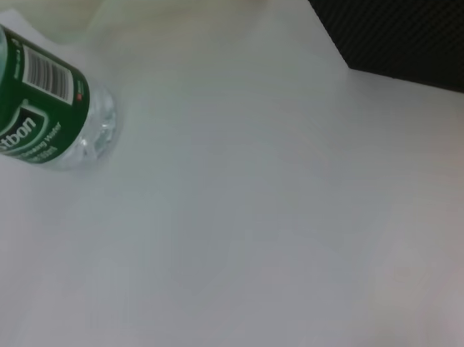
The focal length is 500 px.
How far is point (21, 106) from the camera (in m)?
0.237
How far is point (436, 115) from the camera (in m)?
0.223
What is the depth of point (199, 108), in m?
0.276
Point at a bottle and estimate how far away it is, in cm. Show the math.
Pixel: (43, 117)
Edge pixels: (0, 152), (56, 57)
Size in pixels = √((56 − 0)² + (152 − 57)²) = 110 px
Actual size ≈ 5.5 cm
Distance = focal length × actual size ÷ size in pixels = 500 × 5.5 ÷ 110 = 25.0 cm
